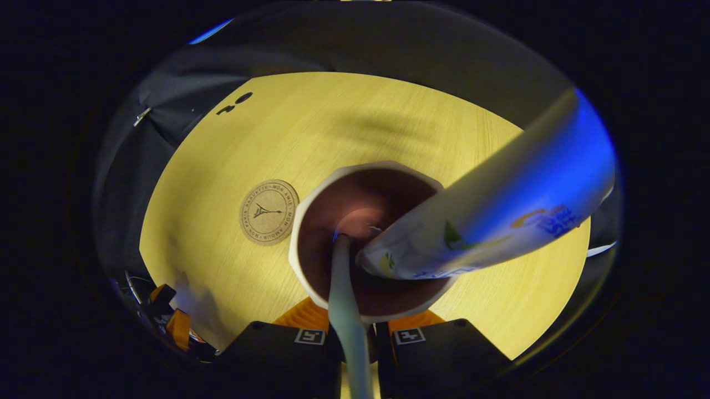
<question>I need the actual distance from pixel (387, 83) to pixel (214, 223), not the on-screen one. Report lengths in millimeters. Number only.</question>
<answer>411</answer>
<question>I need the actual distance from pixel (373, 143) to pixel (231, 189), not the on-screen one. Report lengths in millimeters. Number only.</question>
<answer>220</answer>
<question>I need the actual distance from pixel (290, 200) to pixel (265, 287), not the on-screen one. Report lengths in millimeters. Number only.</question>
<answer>125</answer>
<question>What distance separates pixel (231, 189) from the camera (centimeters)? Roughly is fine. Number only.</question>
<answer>22</answer>
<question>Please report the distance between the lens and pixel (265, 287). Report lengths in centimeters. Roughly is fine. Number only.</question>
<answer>17</answer>
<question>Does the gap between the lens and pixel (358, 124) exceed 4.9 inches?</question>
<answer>yes</answer>
